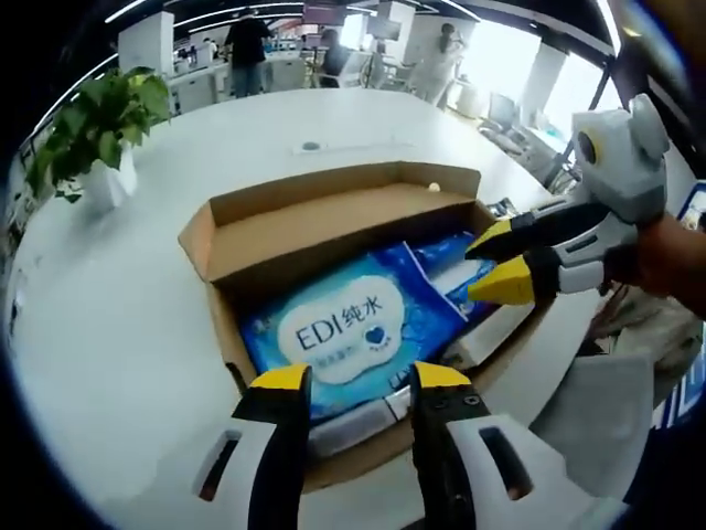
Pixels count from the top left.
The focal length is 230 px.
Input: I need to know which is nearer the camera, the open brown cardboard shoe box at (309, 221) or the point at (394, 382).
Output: The point at (394, 382).
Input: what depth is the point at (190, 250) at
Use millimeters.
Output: 131 mm.
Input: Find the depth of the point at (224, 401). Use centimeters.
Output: 16.4 cm.
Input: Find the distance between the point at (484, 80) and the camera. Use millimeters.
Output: 2881 mm.
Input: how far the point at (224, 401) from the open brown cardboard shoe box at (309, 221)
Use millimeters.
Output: 200 mm.
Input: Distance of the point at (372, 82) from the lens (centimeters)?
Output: 241.4 cm.
